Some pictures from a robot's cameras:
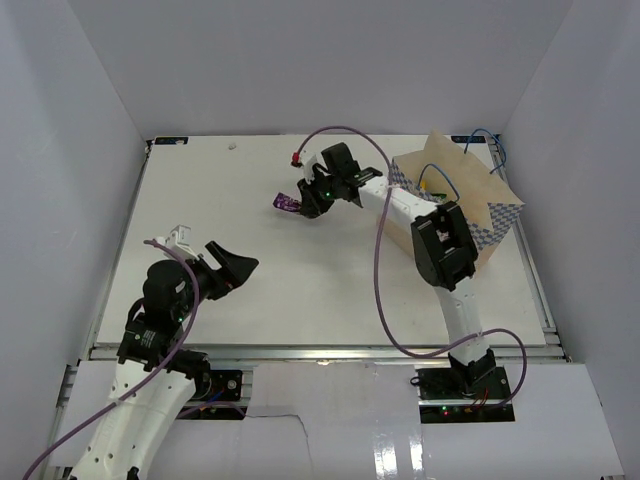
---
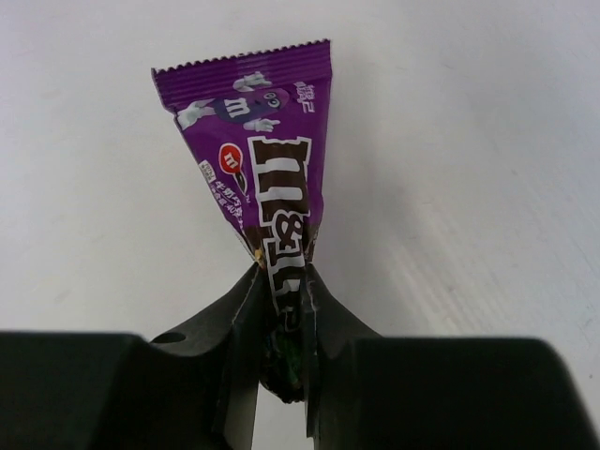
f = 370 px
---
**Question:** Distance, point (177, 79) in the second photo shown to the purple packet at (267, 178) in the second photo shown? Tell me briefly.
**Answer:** Approximately 49mm.

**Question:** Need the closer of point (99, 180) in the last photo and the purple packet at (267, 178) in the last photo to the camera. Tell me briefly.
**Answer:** I'd say the purple packet at (267, 178) in the last photo.

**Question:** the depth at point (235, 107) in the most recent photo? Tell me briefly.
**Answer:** It's roughly 133mm from the lens.

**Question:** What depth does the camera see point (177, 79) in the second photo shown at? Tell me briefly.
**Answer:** It's roughly 132mm from the lens.

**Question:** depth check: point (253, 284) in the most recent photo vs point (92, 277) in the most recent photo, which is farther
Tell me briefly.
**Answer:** My answer is point (92, 277) in the most recent photo.

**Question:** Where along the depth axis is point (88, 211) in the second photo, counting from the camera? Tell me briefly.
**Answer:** That's 217mm.

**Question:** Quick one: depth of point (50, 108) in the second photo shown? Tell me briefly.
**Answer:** Roughly 219mm.

